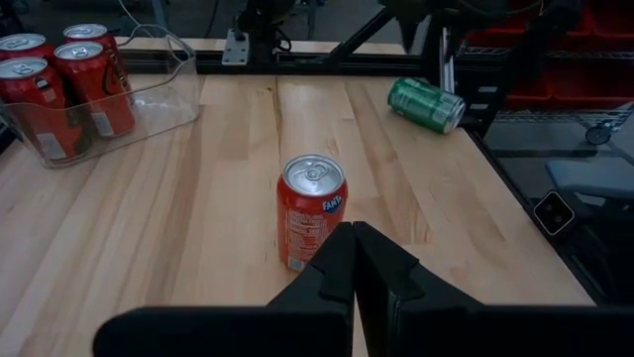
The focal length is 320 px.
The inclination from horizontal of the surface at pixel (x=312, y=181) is 9°.
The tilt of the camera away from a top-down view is 46°.
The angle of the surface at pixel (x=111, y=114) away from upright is 2°.
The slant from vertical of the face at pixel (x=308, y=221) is 2°.
